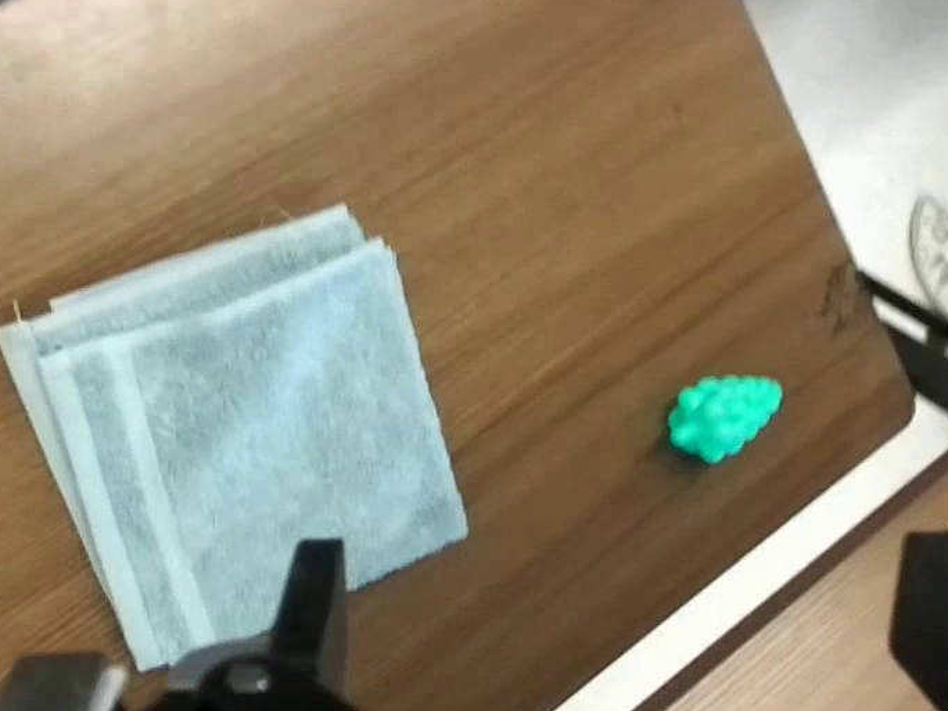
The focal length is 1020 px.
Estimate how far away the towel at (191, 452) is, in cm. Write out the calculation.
Physical size ≈ 18.4 cm
Edge pixels: (66, 500), (423, 366)
Size in the image = √((423 − 66)² + (500 − 366)²) = 381 px
Distance = focal length × physical size / size in the image = 1020 × 18.4 / 381 = 49.3 cm
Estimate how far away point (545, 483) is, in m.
0.555
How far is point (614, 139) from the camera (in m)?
0.547
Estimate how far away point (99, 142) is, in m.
0.460
